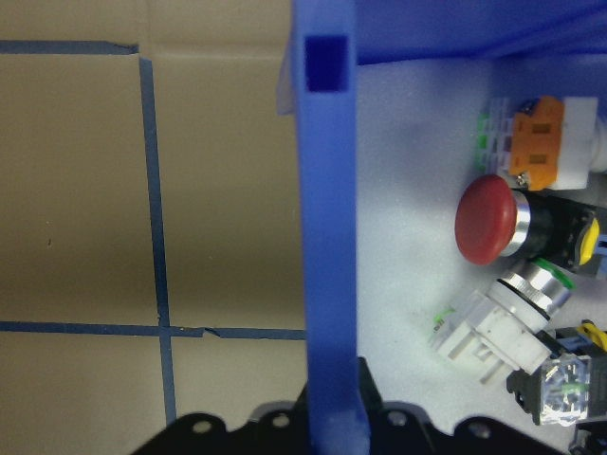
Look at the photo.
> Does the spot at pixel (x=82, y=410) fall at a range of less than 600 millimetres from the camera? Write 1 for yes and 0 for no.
1
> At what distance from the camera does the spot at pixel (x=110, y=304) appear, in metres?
0.39 metres.
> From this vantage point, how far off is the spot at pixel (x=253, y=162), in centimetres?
36 centimetres.
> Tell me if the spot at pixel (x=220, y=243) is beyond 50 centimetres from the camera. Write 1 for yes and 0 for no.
0
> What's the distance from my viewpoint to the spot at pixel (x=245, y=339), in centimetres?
40 centimetres.
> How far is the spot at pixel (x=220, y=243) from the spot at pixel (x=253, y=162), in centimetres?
8 centimetres.
